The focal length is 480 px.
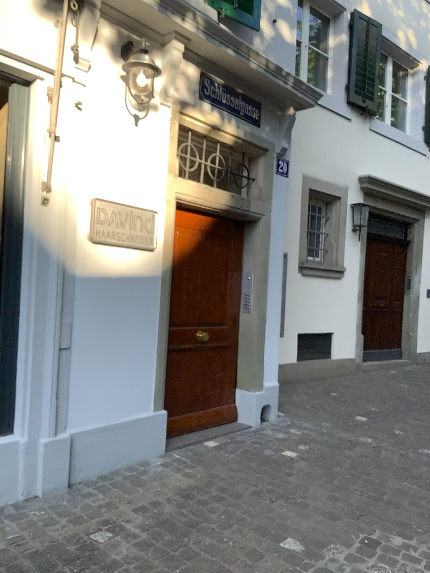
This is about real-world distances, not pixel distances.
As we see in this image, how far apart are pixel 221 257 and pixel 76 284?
1642 millimetres

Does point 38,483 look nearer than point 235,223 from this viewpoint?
Yes

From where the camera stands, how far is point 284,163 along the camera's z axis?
15.0 ft

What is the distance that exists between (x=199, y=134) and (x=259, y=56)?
790 mm

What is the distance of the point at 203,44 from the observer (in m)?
3.52

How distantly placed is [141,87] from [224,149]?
116 cm

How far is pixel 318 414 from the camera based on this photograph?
440cm

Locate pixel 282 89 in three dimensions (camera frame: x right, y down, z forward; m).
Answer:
(0.59, -1.66, 4.18)

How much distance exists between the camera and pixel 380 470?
126 inches

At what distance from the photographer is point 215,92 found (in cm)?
386

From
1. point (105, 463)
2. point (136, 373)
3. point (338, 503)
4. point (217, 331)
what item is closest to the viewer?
point (338, 503)

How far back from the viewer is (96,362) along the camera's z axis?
3078 millimetres

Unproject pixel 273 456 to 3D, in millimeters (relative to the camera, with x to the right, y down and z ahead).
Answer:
(413, 1233, 3348)

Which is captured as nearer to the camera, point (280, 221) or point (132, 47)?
point (132, 47)

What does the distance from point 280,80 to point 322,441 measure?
2.98 m

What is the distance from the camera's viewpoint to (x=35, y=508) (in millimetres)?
2570

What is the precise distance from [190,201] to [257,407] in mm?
1905

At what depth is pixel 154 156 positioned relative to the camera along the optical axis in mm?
3428

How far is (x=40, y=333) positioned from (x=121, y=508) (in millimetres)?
1063

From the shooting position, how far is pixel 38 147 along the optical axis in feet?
8.93

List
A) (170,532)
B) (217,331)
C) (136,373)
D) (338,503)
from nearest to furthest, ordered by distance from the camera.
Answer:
(170,532)
(338,503)
(136,373)
(217,331)

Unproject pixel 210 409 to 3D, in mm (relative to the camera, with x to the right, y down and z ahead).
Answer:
(-31, 1134, 4199)

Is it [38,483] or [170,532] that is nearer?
[170,532]
